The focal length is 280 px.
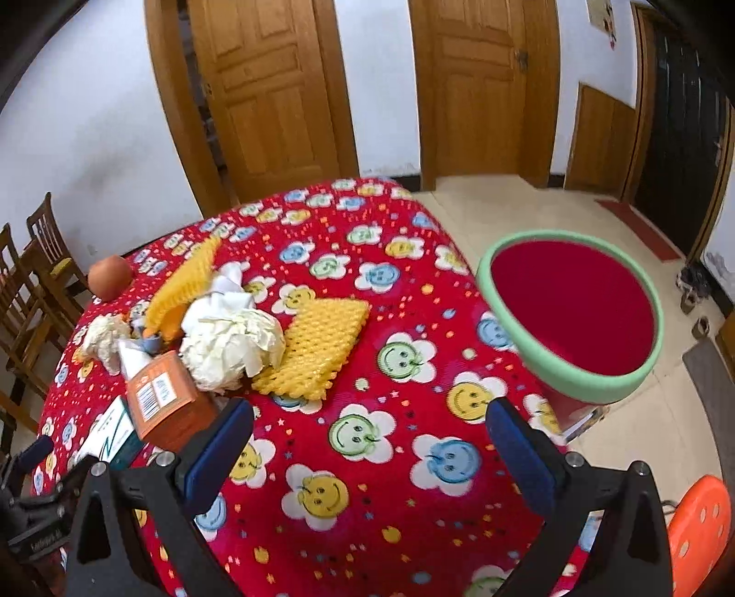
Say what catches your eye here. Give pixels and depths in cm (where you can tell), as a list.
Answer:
- orange carton (161, 397): 12.1 cm
- white paper wad (230, 342): 14.8 cm
- green-rimmed red bin (574, 317): 36.3 cm
- orange stool (698, 537)
- yellow foam net (317, 347)

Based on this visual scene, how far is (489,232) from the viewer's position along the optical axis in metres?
1.233

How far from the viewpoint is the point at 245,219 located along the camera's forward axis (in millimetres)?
360

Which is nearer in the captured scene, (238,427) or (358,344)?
(238,427)

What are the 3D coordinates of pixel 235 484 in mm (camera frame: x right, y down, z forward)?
(-79, 98, 134)

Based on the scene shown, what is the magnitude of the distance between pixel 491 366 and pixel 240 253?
0.283 meters

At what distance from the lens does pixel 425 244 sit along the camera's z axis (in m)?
0.264

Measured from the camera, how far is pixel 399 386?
171mm

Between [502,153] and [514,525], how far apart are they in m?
2.152

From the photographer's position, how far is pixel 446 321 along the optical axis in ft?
0.652

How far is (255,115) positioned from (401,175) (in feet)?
3.228

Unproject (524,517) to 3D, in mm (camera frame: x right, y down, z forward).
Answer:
(83, 106, 105)

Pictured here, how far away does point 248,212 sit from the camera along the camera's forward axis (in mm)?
371

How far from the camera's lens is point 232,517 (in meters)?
0.119

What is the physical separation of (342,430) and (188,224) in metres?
1.831

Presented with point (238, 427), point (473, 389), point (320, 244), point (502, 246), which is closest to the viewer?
point (238, 427)

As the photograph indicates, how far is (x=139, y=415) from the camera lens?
113 millimetres

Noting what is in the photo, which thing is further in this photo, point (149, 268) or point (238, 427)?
point (149, 268)
